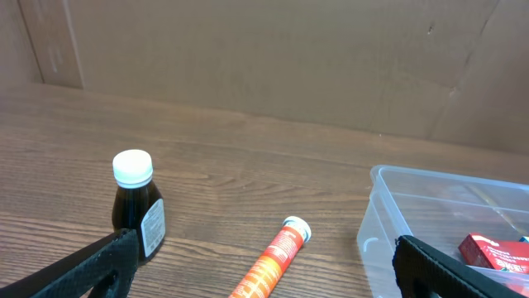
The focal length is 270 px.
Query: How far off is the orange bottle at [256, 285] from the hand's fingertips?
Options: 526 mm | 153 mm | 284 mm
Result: 153 mm
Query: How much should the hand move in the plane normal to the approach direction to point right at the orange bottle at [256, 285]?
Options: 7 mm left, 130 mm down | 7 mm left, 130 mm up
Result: 7 mm left, 130 mm down
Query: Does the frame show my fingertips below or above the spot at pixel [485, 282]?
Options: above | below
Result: above
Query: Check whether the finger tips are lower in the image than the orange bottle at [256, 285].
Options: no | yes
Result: no
